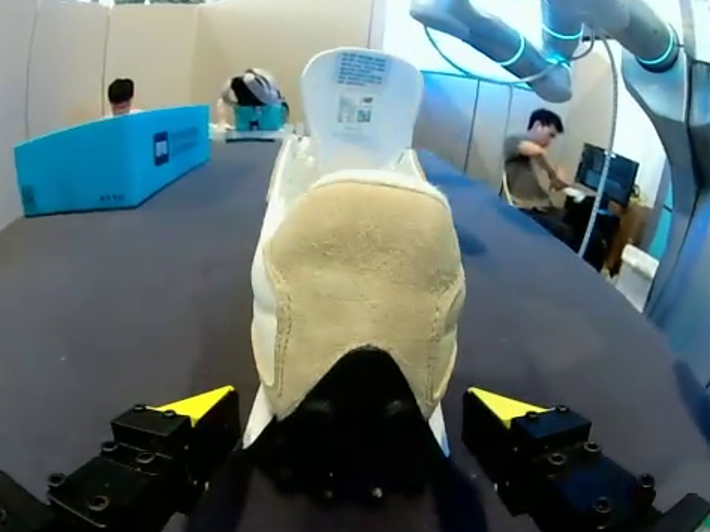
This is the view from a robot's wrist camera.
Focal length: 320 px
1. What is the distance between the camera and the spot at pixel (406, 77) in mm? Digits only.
180
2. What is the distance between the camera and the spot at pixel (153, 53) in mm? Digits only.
1647
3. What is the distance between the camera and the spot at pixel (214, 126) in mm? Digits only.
1979
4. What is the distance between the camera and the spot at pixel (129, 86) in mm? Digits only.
1433
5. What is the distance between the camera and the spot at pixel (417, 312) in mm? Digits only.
76
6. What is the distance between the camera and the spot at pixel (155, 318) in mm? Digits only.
194
